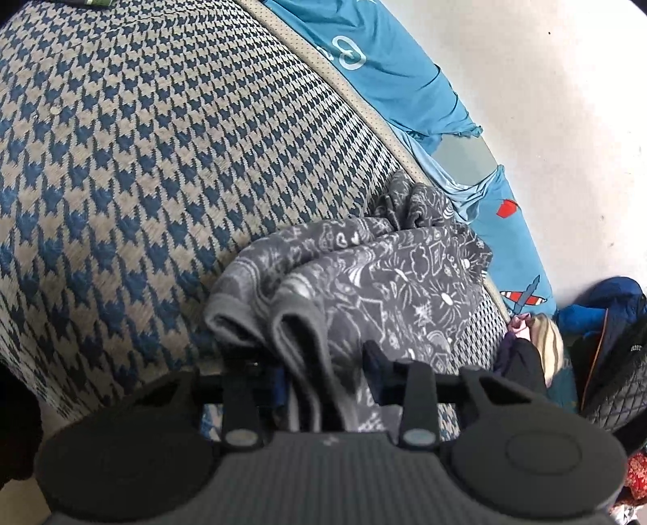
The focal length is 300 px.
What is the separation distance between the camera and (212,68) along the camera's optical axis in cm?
24.6

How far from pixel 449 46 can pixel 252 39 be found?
0.407m

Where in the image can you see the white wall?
(566, 101)

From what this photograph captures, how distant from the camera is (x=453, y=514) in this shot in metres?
0.038

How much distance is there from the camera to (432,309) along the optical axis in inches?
12.20

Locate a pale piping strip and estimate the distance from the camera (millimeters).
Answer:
(356, 101), 464 millimeters

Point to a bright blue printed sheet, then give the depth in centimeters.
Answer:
(388, 69), 44.3 centimeters

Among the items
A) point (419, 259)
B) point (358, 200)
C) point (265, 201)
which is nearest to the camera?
point (265, 201)

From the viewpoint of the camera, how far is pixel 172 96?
0.197 meters

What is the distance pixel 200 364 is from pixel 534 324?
882mm

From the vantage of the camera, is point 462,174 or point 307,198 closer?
point 307,198

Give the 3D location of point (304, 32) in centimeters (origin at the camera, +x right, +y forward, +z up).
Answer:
(-4.5, 39.8, 43.4)

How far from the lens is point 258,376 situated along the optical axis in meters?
0.092

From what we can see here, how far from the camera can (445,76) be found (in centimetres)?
47.2

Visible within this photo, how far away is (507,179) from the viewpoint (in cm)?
63.1

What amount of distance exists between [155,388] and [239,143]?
0.738 feet

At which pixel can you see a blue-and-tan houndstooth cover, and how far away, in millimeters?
(154, 170), 166 millimeters

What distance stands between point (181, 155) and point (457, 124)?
51.8 cm

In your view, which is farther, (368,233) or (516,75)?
(516,75)

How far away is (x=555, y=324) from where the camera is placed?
0.737 meters

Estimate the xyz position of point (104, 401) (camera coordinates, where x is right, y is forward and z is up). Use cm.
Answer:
(-11.6, 11.3, -6.3)
